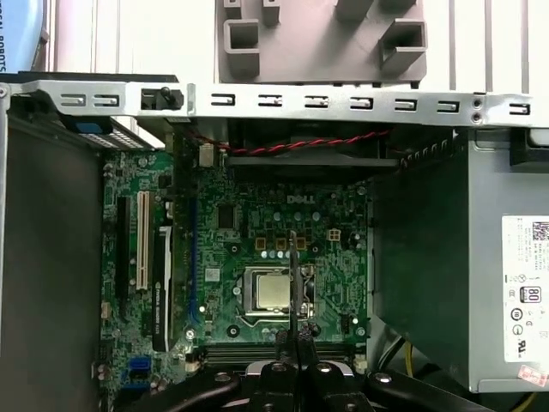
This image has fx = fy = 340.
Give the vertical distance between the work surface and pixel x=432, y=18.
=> It's 0.0 cm up.
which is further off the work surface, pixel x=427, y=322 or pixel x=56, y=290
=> It's pixel x=427, y=322.
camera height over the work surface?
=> It's 32.7 cm up.
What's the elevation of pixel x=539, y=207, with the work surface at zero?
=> Its height is 15.2 cm.
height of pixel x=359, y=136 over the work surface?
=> Its height is 16.0 cm.
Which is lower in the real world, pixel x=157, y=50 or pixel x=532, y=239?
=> It's pixel x=157, y=50.
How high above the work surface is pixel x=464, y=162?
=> It's 14.9 cm up.
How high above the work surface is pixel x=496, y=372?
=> It's 15.2 cm up.
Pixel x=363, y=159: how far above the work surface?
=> It's 15.5 cm up.
